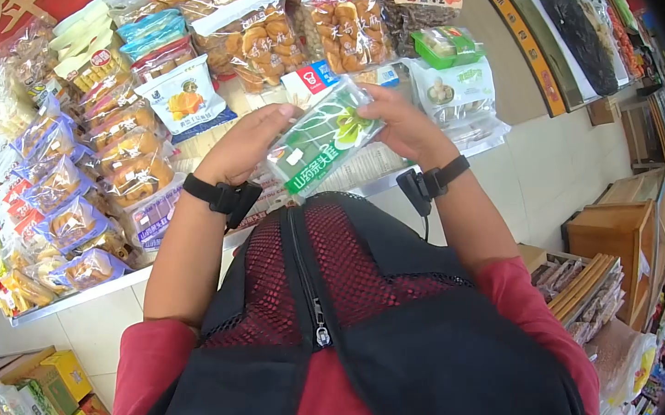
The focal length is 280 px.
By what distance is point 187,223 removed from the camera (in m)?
0.292

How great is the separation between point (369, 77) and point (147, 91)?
44.6cm

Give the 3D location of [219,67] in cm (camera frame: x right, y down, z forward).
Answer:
(-22.3, -30.3, 51.2)

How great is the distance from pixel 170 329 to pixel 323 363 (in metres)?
0.181

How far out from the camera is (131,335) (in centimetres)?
23.8

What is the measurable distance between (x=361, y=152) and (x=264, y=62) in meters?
0.272

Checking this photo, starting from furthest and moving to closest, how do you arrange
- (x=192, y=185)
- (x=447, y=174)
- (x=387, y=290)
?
(x=447, y=174) → (x=192, y=185) → (x=387, y=290)

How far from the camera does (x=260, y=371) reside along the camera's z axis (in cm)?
16.9

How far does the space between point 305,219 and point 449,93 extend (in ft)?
1.367

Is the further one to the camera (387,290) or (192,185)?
(192,185)

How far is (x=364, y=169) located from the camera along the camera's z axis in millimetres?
603

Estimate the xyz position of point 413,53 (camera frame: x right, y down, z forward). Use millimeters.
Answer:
(198, -341, 551)

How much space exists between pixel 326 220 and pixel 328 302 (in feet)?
0.375

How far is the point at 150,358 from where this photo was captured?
0.679 feet

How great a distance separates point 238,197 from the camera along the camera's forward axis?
360 mm

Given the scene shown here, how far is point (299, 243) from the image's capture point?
0.934 ft

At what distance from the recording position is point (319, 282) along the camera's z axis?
0.239 m

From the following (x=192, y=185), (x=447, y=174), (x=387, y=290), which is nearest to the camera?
(x=387, y=290)

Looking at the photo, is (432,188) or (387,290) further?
(432,188)

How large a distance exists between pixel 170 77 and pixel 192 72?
45mm

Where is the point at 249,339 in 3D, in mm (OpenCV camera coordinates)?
(-63, 105, 200)

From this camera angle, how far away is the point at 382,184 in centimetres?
59.1

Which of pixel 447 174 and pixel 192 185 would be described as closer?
pixel 192 185
